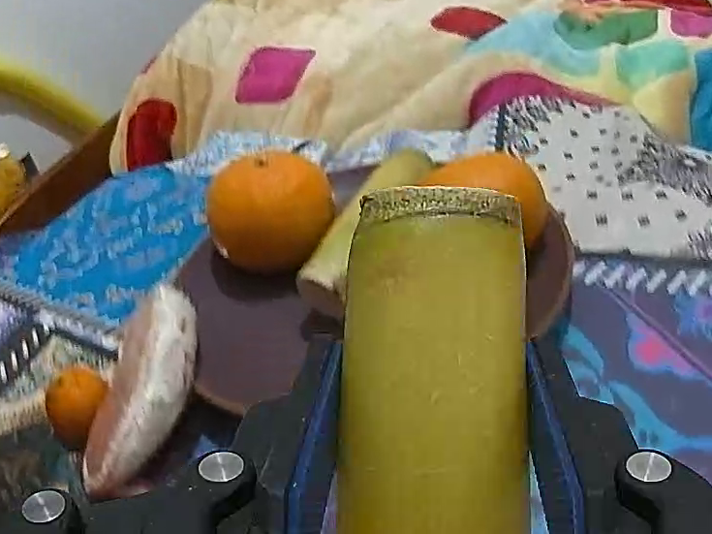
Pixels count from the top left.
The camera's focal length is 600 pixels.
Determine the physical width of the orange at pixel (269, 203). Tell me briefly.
A gripper closing on the orange at pixel (269, 203) needs an opening of about 2.6 inches.
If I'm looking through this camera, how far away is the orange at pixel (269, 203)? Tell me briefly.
From the lens, the orange at pixel (269, 203) is about 10.9 inches away.
